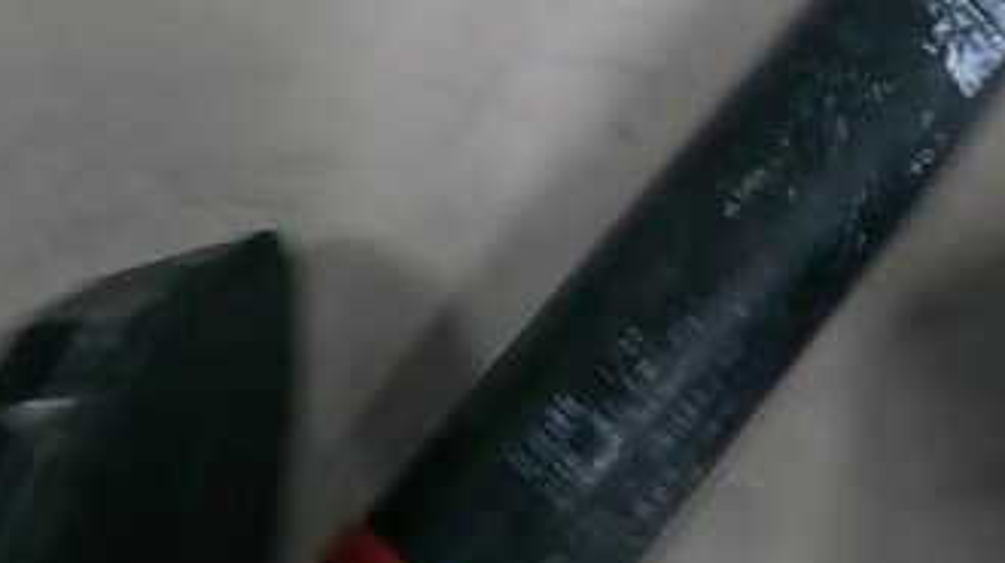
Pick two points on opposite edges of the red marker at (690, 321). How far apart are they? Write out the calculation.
True span ≈ 1.7 cm
Opposite edges: (596, 248), (774, 386)
Apparent span = √((774 - 596)² + (386 - 248)²) = 225 px
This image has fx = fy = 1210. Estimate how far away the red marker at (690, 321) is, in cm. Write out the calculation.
Depth = focal length × true span / apparent span = 1210 × 1.7 / 225 = 9.1 cm
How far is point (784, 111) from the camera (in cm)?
9.5
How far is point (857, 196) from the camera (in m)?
0.09
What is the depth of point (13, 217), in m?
0.11
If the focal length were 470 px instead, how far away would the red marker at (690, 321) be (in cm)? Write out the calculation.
Depth = focal length × true span / apparent span = 470 × 1.7 / 225 = 3.6 cm
